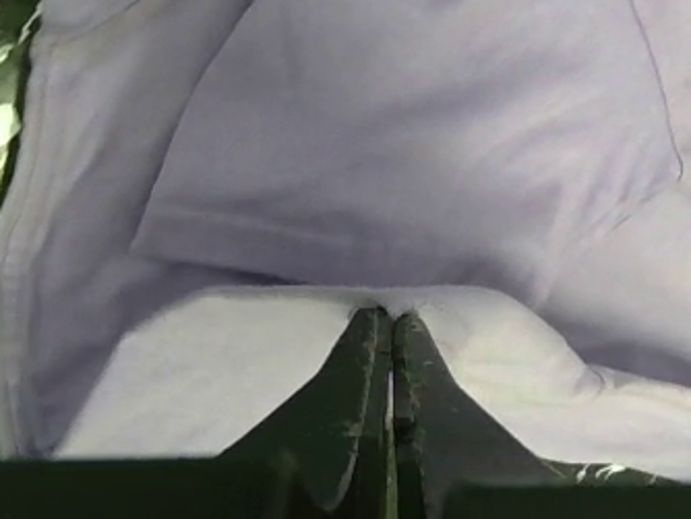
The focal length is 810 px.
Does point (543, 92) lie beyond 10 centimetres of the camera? Yes.
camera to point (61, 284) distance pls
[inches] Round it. Around 10 inches.
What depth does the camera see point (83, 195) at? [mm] Around 244 millimetres.
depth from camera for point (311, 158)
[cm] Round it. Around 27 centimetres.
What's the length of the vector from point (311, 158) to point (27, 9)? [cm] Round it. Around 10 centimetres.
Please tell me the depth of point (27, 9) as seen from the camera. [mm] Around 217 millimetres.
